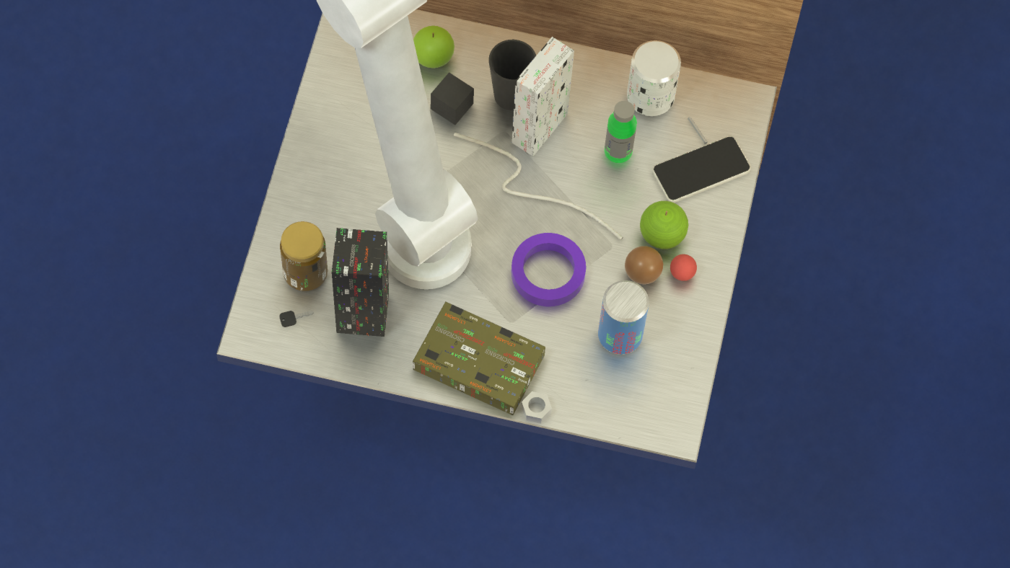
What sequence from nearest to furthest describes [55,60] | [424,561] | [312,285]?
[312,285] → [424,561] → [55,60]

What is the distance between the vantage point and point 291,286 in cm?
367.6

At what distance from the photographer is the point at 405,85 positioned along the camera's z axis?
332.3 centimetres

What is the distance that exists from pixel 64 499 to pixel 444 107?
1039mm

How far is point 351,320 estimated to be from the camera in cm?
360.8

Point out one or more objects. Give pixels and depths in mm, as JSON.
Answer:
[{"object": "ball", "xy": [683, 267], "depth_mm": 3672}, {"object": "box", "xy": [542, 96], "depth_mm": 3638}]

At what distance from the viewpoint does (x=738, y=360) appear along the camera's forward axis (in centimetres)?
441.4

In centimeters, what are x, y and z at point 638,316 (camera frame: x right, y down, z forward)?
(19.0, 4.7, 354.5)

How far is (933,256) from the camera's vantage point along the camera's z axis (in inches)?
177.69

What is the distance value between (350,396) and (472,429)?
0.22m

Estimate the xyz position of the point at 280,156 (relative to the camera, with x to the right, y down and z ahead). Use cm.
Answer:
(-33.9, -19.4, 377.6)

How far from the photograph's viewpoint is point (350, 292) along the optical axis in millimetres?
3521

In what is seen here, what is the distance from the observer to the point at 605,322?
357.9 cm

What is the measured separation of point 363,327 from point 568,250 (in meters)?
0.33

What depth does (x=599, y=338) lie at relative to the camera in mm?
3652

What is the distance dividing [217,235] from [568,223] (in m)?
0.97

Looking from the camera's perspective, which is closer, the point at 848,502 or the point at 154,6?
the point at 848,502

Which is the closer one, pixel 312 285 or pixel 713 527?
pixel 312 285
